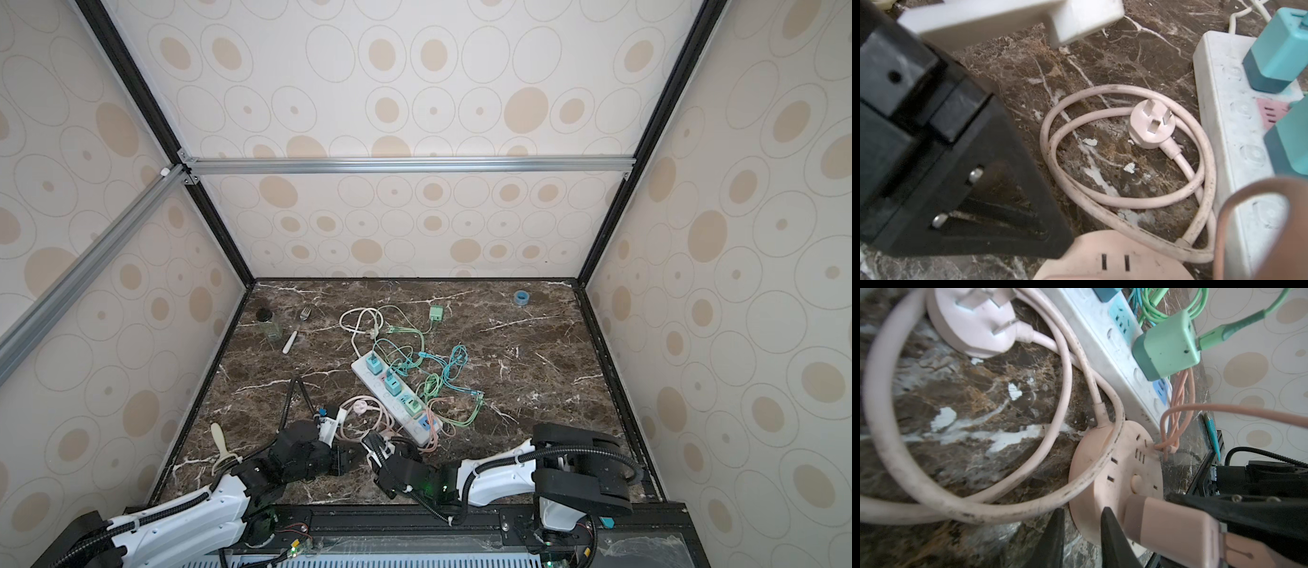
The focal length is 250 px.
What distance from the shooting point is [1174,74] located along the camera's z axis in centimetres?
27.1

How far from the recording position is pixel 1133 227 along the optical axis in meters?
0.137

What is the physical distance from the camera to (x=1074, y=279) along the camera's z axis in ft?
0.260

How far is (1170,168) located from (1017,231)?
13.6cm

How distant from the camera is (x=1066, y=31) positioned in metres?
0.109

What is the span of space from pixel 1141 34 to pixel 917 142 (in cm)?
29.0

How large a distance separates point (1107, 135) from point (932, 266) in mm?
157

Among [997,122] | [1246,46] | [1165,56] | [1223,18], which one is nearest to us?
[997,122]

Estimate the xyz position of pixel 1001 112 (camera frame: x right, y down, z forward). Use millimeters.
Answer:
(-30, -9, 87)

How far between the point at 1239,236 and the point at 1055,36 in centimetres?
14.6

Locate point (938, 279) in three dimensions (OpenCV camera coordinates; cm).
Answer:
(-9.1, 8.1, 14.0)

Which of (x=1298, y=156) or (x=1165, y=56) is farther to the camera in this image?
(x=1165, y=56)

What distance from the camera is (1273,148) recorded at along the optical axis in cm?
17.6

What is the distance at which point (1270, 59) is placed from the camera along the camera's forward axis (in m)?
0.202

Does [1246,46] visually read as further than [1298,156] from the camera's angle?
Yes

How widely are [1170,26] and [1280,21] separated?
138mm

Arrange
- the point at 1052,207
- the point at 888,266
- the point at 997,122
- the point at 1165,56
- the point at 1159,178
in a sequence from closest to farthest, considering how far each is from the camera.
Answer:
the point at 997,122 → the point at 1052,207 → the point at 888,266 → the point at 1159,178 → the point at 1165,56

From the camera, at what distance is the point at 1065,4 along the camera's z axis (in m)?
0.105

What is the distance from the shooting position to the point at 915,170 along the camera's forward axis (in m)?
0.081

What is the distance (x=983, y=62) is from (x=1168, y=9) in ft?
0.808

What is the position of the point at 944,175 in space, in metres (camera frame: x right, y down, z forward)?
(-0.049, 0.012, 0.083)

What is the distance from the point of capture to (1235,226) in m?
0.150

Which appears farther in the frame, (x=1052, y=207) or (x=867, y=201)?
(x=1052, y=207)
